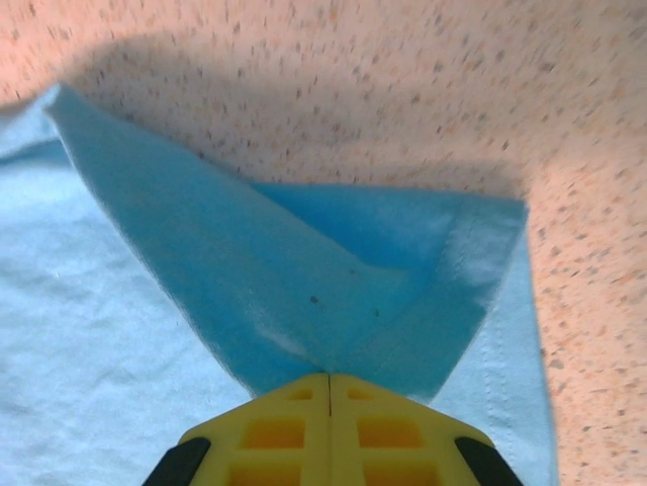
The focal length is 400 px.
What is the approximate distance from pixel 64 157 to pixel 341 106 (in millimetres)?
117

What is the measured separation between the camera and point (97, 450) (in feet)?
0.622

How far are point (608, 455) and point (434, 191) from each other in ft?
0.421

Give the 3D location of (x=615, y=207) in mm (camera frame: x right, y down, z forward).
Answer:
(112, -15, 151)

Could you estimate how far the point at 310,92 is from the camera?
0.162m

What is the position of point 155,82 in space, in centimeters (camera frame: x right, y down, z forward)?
(-7.3, -7.1, 16.9)

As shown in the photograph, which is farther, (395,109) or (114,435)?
(114,435)

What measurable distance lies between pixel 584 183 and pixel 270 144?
125mm

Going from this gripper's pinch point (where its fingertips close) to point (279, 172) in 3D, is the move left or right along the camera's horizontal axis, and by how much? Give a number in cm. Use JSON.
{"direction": "left", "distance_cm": 2.0}

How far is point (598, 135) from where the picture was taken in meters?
0.149

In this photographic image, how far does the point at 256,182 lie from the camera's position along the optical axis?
6.61 inches

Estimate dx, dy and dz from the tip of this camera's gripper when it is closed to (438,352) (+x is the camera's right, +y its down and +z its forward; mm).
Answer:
(39, 3, 47)

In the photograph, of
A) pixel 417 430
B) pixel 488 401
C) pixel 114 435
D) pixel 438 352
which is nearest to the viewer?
pixel 417 430

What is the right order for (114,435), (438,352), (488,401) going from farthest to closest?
(114,435) → (488,401) → (438,352)

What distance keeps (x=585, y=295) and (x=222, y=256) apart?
0.142 metres

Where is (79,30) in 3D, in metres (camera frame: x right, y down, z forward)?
(-0.108, -0.095, 0.172)

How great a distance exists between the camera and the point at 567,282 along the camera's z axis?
15.5 centimetres

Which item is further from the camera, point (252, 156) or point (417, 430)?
point (252, 156)

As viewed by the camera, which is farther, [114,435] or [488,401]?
[114,435]

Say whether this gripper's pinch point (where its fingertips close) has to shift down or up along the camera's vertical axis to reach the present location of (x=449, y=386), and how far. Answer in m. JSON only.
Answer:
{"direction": "down", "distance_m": 0.022}

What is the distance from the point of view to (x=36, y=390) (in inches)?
7.50

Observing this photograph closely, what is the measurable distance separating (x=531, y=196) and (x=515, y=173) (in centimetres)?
1.1

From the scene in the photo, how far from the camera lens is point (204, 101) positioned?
0.550ft

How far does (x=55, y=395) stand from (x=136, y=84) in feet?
0.497

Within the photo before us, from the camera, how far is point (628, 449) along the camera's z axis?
0.518 feet

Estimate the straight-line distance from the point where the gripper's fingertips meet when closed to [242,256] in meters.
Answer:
0.069

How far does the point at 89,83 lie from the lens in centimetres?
17.3
